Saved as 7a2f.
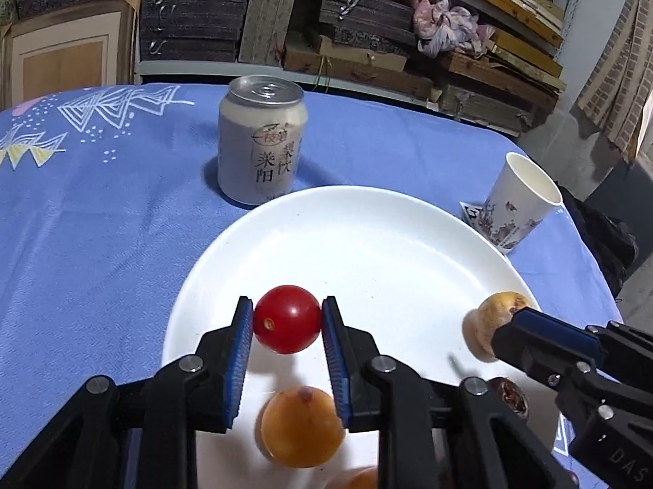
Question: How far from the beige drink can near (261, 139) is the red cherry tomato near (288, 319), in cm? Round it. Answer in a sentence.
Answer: The 3D distance between the red cherry tomato near (288, 319) and the beige drink can near (261, 139) comes to 13 cm.

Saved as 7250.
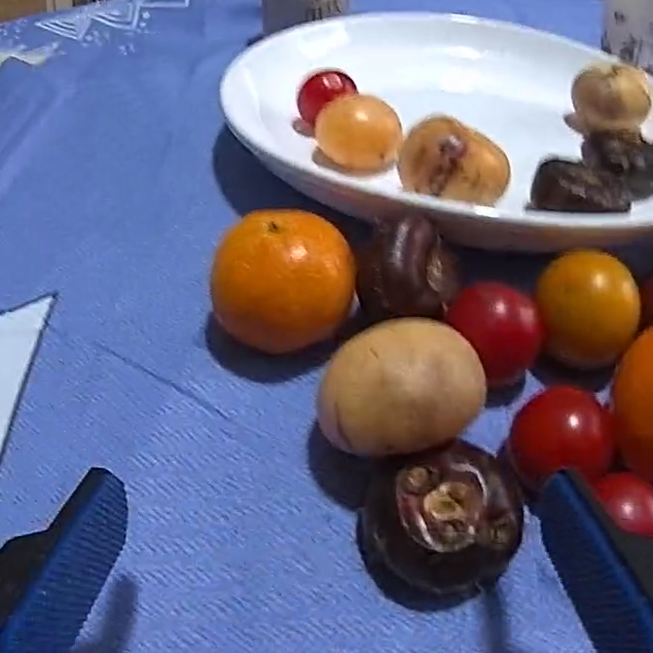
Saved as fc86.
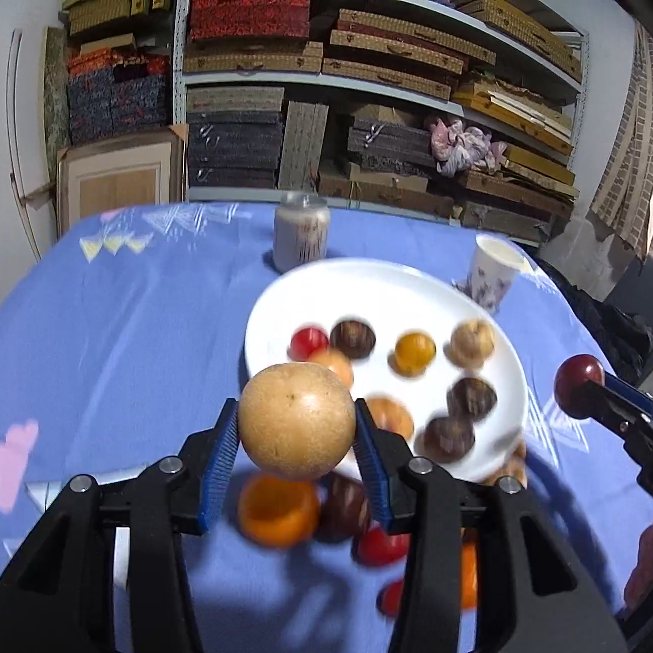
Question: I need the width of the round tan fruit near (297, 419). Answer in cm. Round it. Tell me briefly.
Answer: The round tan fruit near (297, 419) measures 4 cm across.

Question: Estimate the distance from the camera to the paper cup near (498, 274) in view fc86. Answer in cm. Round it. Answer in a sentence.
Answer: By my estimate, the paper cup near (498, 274) in view fc86 is 30 cm from the camera.

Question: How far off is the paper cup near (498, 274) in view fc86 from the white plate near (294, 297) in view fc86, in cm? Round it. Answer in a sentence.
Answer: The Euclidean distance from the white plate near (294, 297) in view fc86 to the paper cup near (498, 274) in view fc86 measures 24 cm.

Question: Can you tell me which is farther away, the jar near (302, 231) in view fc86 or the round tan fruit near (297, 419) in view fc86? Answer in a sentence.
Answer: From the camera's viewpoint, the farther of the jar near (302, 231) in view fc86 and the round tan fruit near (297, 419) in view fc86 is the jar.

